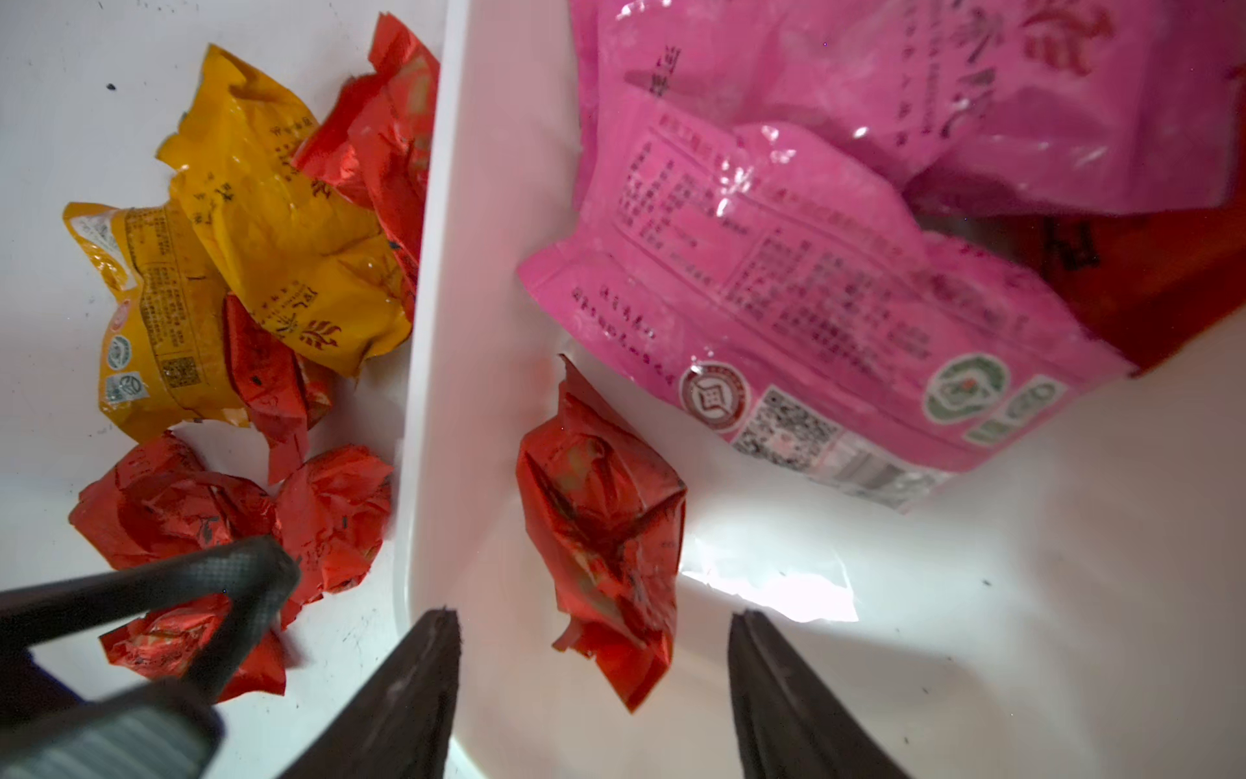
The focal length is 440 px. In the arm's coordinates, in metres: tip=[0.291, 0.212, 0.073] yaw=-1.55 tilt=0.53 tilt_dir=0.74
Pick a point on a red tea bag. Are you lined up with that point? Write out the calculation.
Red tea bag: pixel (603, 493)
Where the gripper would land: (641, 583)
Offset right in the image ≈ -0.014 m
Offset up in the image ≈ 0.020 m
Image right, in the arm's axes = (cos(yaw), sin(yaw)) = (cos(-1.55), sin(-1.55)) = (0.021, -1.000)
Image up, in the arm's axes = (-sin(yaw), cos(yaw)) = (1.000, 0.021)
Move = offset right × image right + offset up × image up = -0.014 × (0.021, -1.000) + 0.020 × (1.000, 0.021) = (0.020, 0.014) m
Goal = tip + move = (0.291, 0.212) + (0.020, 0.014) = (0.311, 0.226) m
Length of the move = √(0.020² + 0.014²) = 0.024 m
Lined up (within 0.02 m)? 0.024 ≥ 0.02, so no
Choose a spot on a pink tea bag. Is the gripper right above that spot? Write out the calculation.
Pink tea bag: pixel (871, 352)
Where the gripper would land: (641, 583)
Offset right in the image ≈ 0.049 m
Offset up in the image ≈ 0.058 m
Image right, in the arm's axes = (cos(yaw), sin(yaw)) = (cos(-1.55), sin(-1.55)) = (0.021, -1.000)
Image up, in the arm's axes = (-sin(yaw), cos(yaw)) = (1.000, 0.021)
Move = offset right × image right + offset up × image up = 0.049 × (0.021, -1.000) + 0.058 × (1.000, 0.021) = (0.059, -0.048) m
Goal = tip + move = (0.291, 0.212) + (0.059, -0.048) = (0.350, 0.164) m
Length of the move = √(0.059² + (-0.048)²) = 0.076 m
Lined up (within 0.02 m)? 0.076 ≥ 0.02, so no
